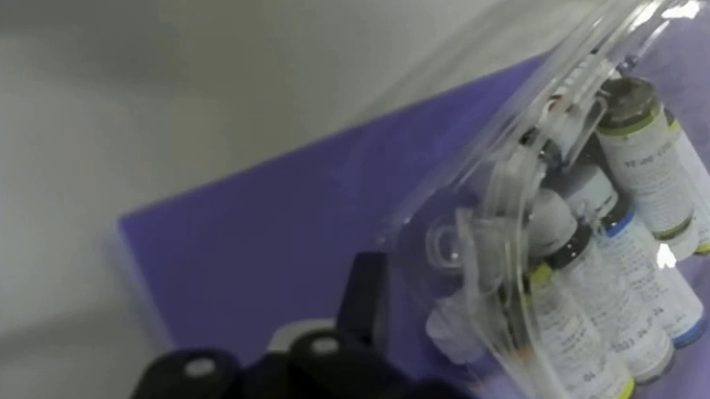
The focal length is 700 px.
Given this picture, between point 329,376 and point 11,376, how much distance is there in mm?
100

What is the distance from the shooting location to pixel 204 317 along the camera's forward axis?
7.72 inches

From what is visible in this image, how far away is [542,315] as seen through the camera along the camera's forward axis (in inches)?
8.71

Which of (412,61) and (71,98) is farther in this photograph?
(412,61)

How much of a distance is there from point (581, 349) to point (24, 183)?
0.551 feet

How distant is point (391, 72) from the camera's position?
0.784ft

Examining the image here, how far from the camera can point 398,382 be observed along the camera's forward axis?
0.331 feet

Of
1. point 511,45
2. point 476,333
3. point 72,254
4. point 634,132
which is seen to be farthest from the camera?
point 511,45

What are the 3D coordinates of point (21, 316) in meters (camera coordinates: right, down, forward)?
(-0.077, 0.027, 0.177)

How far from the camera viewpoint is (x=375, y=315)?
0.13 metres

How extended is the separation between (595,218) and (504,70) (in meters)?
0.07

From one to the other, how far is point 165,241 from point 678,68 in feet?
0.80

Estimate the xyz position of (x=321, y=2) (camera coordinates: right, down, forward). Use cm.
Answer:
(-1.0, -6.4, 23.0)

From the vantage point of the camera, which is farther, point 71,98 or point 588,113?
point 588,113

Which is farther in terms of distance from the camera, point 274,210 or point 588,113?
point 588,113

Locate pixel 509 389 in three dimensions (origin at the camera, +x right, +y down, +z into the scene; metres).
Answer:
(0.047, 0.058, 0.210)

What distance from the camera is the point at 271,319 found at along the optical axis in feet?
0.67

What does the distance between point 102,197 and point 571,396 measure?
5.96 inches

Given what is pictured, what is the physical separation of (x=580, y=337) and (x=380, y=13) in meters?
0.13

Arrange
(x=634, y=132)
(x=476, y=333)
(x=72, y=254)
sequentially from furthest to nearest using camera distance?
(x=634, y=132), (x=476, y=333), (x=72, y=254)

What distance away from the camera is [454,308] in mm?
216

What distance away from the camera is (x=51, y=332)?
179 millimetres

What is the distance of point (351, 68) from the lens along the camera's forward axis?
231mm
